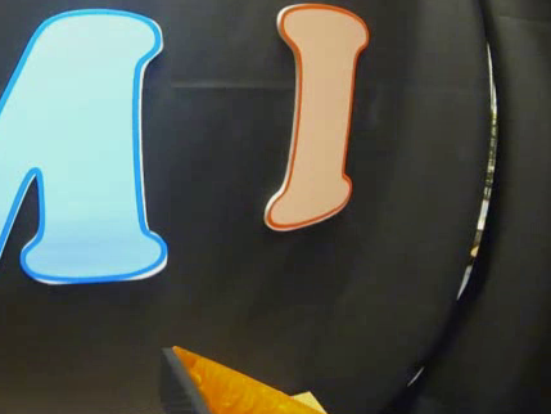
Operator: Which is the more faraway one, point (221,34) or point (254,346)?
1) point (254,346)
2) point (221,34)
Robot: 1
Operator: Which is the more faraway one, point (150,28) or point (353,124)?
1) point (353,124)
2) point (150,28)
Robot: 1
Operator: Which is the more faraway one, point (245,166) or point (81,214)?
1) point (81,214)
2) point (245,166)
Robot: 2
Operator: Point (172,166) — depth?
1) 0.393 metres
2) 0.190 metres
3) 0.273 metres
Robot: 1
Operator: Please estimate how far point (353,124) lies from point (221,34).
1) 0.055 metres
2) 0.222 metres
3) 0.140 metres
4) 0.088 metres
Robot: 2
